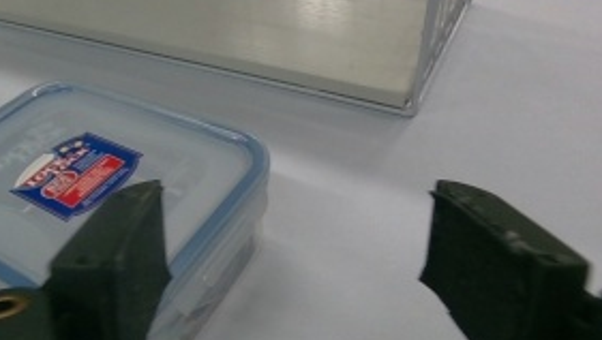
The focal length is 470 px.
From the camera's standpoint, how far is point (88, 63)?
0.321 m

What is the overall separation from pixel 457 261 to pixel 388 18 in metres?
0.257

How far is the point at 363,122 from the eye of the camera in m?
0.256

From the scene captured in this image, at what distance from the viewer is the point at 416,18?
1.032ft

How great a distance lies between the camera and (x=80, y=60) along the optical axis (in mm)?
324

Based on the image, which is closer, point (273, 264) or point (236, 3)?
point (273, 264)

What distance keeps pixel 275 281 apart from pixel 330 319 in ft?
0.090

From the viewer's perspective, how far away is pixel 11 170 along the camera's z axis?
163 millimetres

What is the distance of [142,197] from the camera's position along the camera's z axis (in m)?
0.088

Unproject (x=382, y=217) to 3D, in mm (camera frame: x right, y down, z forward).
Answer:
(35, 21, 205)

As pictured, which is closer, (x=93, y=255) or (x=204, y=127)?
(x=93, y=255)

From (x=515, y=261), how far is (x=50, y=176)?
152 mm

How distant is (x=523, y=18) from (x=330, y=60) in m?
0.151

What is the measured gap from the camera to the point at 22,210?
0.494 ft

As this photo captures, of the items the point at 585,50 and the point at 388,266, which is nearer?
the point at 388,266

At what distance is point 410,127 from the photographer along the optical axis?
25.1cm

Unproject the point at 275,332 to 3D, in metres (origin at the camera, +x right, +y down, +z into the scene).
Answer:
(-0.009, 0.059, 0.166)

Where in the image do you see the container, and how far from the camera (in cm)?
(76, 172), 16.3 cm
